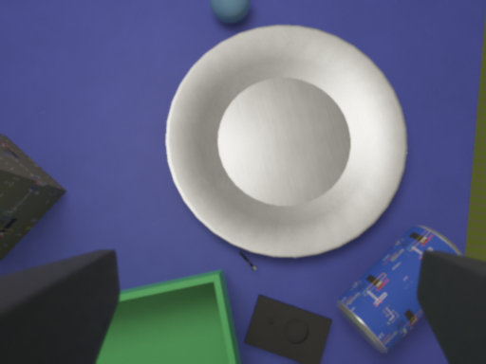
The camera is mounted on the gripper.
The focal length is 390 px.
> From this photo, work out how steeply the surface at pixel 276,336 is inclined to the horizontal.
0°
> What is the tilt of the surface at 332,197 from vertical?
73°
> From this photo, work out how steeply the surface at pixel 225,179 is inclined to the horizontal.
16°
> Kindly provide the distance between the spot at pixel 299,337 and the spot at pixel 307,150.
209 mm
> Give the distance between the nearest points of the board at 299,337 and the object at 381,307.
12 mm
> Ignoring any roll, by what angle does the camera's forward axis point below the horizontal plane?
80°
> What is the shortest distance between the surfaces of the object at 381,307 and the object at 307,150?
30 mm
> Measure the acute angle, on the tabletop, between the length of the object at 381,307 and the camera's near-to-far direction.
47°
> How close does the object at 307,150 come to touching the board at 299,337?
46 mm
